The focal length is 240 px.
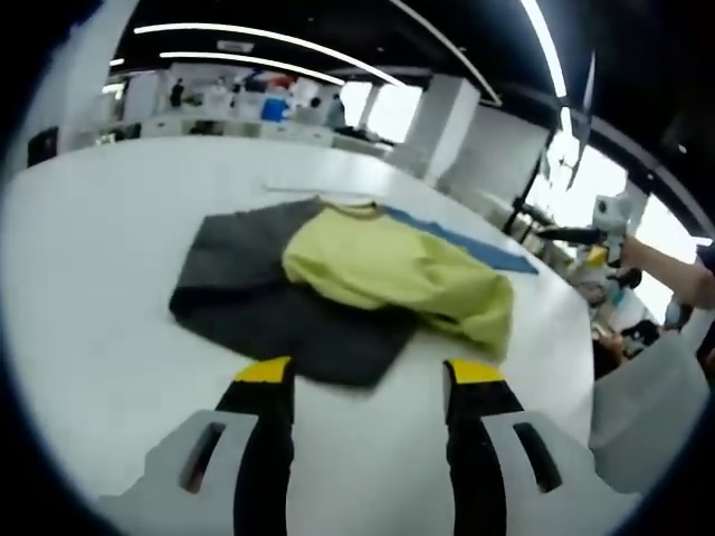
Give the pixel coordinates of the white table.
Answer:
(78,279)

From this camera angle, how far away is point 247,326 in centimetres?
14.6

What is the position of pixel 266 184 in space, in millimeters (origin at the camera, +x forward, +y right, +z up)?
(380, -177, 137)

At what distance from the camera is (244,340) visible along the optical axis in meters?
0.137

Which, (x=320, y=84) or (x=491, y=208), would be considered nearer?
(x=491, y=208)

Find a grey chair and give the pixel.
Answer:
(648, 413)

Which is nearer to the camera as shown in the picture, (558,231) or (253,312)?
(253,312)

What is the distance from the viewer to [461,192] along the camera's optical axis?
4095mm

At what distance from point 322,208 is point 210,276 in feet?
0.702

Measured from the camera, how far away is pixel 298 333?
0.159 metres

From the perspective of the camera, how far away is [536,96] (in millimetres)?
2526

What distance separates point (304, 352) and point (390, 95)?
6146 millimetres

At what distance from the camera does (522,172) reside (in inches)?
143.42

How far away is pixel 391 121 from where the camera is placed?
4.780 m

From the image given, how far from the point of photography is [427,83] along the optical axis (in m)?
4.012

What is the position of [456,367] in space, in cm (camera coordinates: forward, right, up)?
(9.6, 4.1, -4.9)

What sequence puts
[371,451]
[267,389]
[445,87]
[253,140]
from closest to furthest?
[267,389] → [371,451] → [253,140] → [445,87]

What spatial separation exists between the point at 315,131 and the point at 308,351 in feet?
8.213

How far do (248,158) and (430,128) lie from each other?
4368 mm
